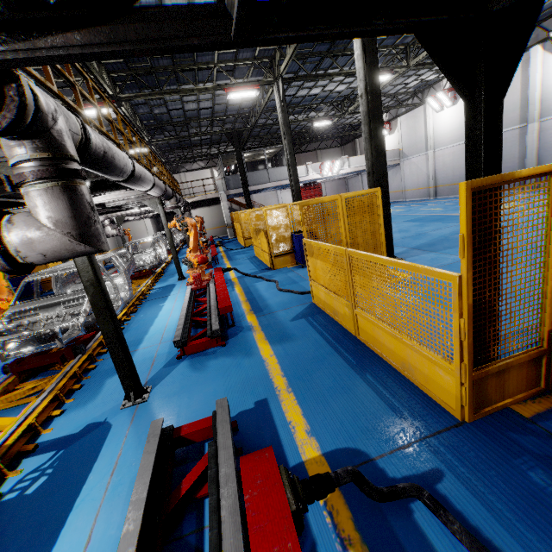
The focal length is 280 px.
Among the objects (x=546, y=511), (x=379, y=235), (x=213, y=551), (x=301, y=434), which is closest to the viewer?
(x=213, y=551)

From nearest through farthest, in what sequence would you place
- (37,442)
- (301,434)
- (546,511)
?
1. (546,511)
2. (301,434)
3. (37,442)

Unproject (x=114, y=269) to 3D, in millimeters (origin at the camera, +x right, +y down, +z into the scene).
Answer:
(-9778, -391, 16688)

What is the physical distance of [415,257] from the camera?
27.4 feet

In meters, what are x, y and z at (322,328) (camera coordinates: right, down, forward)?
(0.86, 0.97, 5.12)

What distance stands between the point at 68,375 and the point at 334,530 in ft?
15.8

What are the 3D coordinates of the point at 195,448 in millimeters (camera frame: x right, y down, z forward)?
(-875, 1876, 2994)

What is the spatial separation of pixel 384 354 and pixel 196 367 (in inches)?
117

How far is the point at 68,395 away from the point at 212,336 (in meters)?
2.46

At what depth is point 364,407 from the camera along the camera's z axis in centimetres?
310

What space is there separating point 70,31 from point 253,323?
5035 millimetres

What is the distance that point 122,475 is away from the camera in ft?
9.32

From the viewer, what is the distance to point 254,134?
27625 millimetres

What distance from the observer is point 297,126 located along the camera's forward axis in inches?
1089

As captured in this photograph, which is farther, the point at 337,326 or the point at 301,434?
the point at 337,326

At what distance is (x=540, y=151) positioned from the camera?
54.7ft

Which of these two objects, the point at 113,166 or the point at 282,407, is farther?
the point at 113,166

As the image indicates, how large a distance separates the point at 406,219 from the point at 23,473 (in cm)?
1753

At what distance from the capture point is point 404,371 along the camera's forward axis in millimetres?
3461

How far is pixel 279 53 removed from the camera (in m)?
12.8

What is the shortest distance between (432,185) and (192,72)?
21320 mm

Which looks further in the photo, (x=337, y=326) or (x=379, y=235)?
(x=379, y=235)

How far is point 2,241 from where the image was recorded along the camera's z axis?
2336 mm
